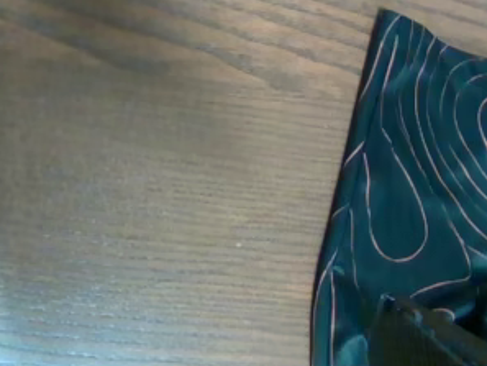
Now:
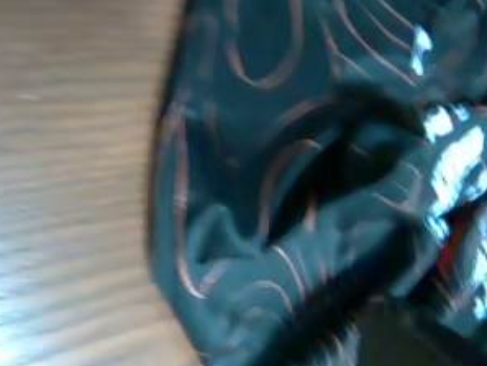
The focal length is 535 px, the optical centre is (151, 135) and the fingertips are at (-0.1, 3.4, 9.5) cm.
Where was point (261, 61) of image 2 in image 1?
[395, 244]
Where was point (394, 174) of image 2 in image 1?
out of view
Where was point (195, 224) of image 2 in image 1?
[343, 347]
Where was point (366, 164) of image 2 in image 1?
out of view
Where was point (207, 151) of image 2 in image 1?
[353, 298]
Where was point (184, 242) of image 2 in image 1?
[336, 360]
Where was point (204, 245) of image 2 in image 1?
out of view
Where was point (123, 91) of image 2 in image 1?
[295, 250]
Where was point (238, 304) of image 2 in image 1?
out of view
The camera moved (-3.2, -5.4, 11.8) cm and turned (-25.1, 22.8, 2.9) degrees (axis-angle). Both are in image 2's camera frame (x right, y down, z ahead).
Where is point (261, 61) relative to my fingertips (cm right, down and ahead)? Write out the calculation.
Same point in image 1: (395, 244)
Lens distortion: small
Without the rotation = (395, 244) rotated by (25.1, -22.8, -2.9) degrees = (164, -3)
Parallax in x = 164 − 261 = -97 px
Pixels from centre = 164 − 151 = 13 px
Depth = (focal length × move right − pixels from centre × move ahead) / parallax = (535 × (-3.2) − 13 × 11.8) / (-97) = (-1712 − 153.4) / (-97) = -1865.4 / (-97) = 19.2 cm
Right of the camera = (x − centre x) × depth / focal length = (261 − 151) × 19.2 / 535 = 3.9 cm
Down from the camera = (y − centre y) × depth / focal length = (61 − 135) × 19.2 / 535 = -2.7 cm
From the fingertips = (right, down, depth) − fingertips = (3.9, -2.7, 19.2) − (-0.1, 3.4, 9.5) = (4.0, -6.1, 9.7) cm
Would the fingertips close on that exact spot? no
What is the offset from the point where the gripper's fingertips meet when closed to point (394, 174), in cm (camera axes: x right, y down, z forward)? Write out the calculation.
Same point in image 1: out of view, so can't triangulate
Estimated depth ≈ 22.3 cm
Right of the camera = (x − centre x) × depth / focal length = (394 − 151) × 22.3 / 535 = 10.1 cm
Down from the camera = (y − centre y) × depth / focal length = (174 − 135) × 22.3 / 535 = 1.6 cm
From the fingertips = (right, down, depth) − fingertips = (10.1, 1.6, 22.3) − (-0.1, 3.4, 9.5) = (10.2, -1.8, 12.8) cm
Would the fingertips close on that exact spot? no
